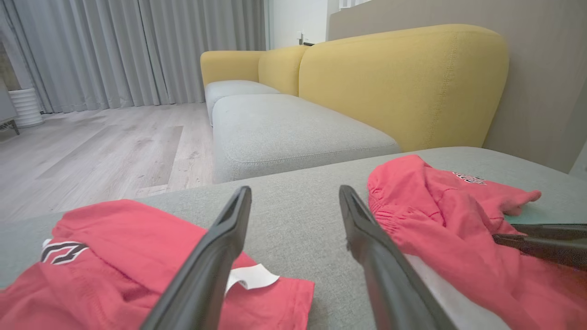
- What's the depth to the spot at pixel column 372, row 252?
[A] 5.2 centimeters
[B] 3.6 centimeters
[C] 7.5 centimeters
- C
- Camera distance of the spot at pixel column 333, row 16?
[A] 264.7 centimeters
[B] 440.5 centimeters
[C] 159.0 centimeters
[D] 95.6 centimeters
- C
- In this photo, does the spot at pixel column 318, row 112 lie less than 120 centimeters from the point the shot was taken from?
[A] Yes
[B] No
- A
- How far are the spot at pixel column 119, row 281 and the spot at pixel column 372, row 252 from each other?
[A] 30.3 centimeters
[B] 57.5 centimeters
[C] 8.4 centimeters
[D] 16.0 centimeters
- D
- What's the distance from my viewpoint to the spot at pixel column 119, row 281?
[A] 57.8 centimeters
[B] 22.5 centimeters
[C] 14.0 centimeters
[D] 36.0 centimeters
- C
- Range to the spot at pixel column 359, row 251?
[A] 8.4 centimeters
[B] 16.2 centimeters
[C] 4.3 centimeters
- A
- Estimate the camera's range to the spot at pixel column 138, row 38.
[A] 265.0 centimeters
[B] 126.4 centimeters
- A
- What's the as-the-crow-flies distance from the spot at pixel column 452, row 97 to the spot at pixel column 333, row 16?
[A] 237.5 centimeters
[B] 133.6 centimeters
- B
